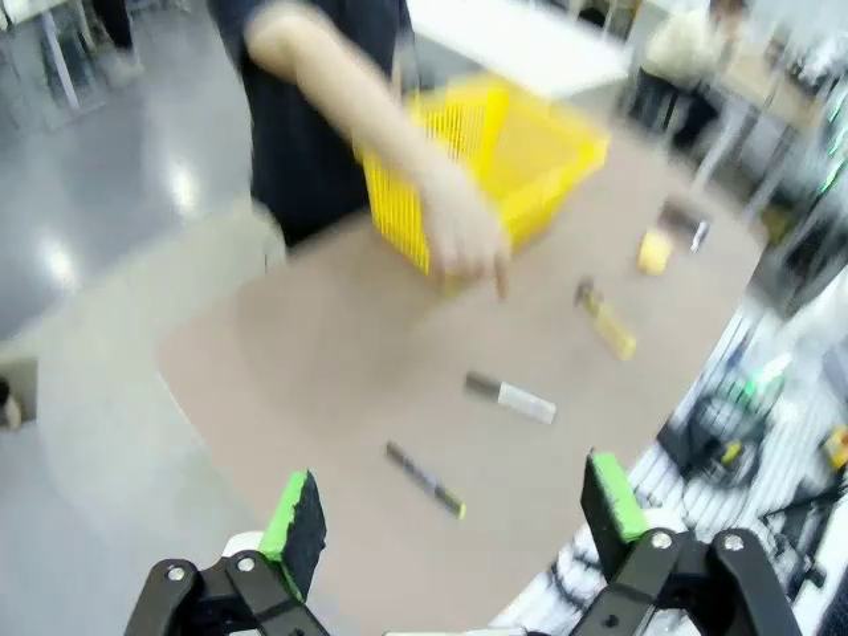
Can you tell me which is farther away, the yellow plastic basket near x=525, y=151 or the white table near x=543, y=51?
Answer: the white table
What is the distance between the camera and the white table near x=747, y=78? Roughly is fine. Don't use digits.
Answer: one thousand six hundred fifty-eight millimetres
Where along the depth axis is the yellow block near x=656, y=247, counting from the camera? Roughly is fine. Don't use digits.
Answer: eight hundred twenty-nine millimetres
